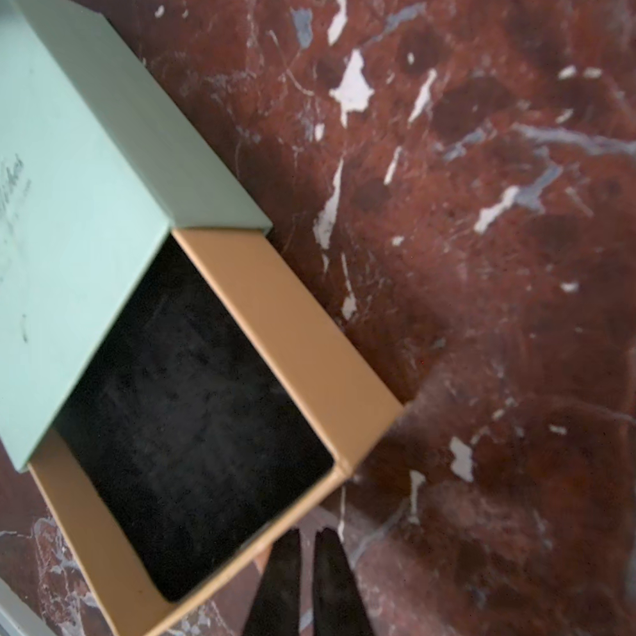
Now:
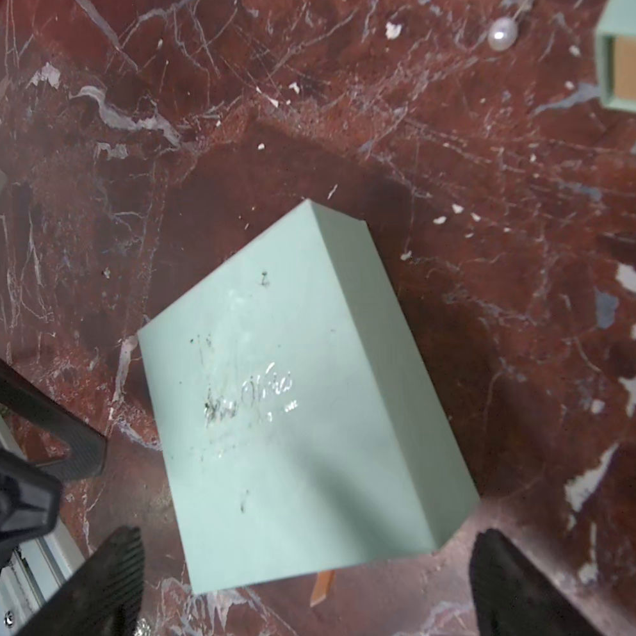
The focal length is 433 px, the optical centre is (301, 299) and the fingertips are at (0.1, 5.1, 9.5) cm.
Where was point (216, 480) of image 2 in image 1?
out of view
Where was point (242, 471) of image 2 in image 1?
[14, 298]
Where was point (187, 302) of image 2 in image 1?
out of view
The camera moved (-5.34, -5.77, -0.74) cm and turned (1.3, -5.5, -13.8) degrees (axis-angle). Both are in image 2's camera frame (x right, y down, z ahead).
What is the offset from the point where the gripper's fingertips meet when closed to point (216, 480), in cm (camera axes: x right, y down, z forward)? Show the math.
In image 1: out of view, so can't triangulate
Depth by eye ≈ 14.1 cm
Right of the camera ≈ -2.8 cm
Down from the camera ≈ 5.5 cm
Offset = (right, down, depth) - fingertips = (-2.8, 5.5, 14.1) - (0.1, 5.1, 9.5) = (-2.9, 0.4, 4.6) cm
Between the fingers? no
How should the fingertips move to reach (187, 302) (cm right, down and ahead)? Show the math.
In image 1: out of view, so can't triangulate
Depth by eye ≈ 15.3 cm
Right of the camera = (x - centre x) × depth / focal length = (187 - 301) × 15.3 / 433 = -4.0 cm
Down from the camera = (y - centre y) × depth / focal length = (302 - 299) × 15.3 / 433 = 0.1 cm
Offset = (right, down, depth) - fingertips = (-4.0, 0.1, 15.3) - (0.1, 5.1, 9.5) = (-4.1, -5.0, 5.8) cm
Between the fingers? no
